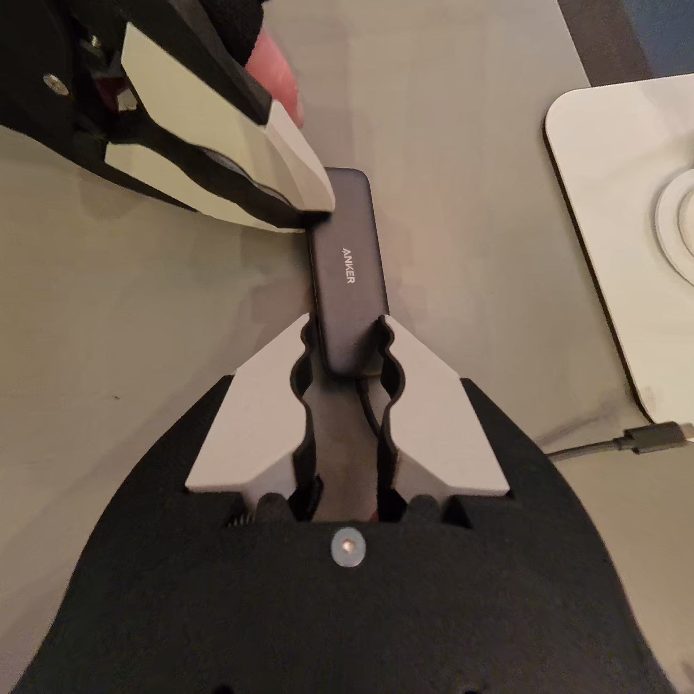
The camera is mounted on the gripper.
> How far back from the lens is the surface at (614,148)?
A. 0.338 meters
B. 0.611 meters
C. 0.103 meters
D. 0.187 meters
D. 0.187 meters
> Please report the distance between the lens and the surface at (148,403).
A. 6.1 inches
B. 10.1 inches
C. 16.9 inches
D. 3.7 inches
A. 6.1 inches
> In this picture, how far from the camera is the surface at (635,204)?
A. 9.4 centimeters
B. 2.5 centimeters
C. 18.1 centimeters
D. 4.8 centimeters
C. 18.1 centimeters
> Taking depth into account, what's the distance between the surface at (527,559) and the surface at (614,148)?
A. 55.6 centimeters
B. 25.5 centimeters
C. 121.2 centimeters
B. 25.5 centimeters
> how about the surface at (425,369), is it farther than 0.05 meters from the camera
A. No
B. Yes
B. Yes
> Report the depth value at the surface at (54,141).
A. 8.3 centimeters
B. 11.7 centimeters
B. 11.7 centimeters
